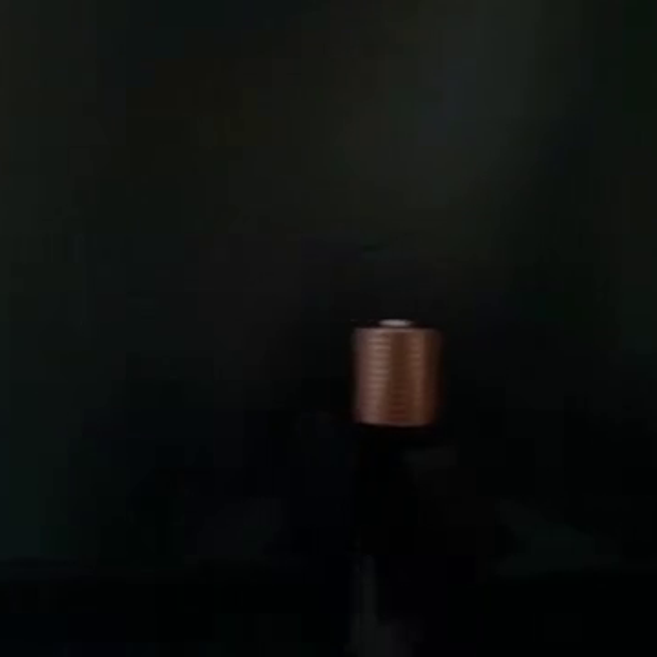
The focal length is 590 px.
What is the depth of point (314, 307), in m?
0.102
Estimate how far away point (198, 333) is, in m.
0.104
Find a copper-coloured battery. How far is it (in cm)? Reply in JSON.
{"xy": [396, 345], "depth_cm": 9.7}
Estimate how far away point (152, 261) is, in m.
0.104
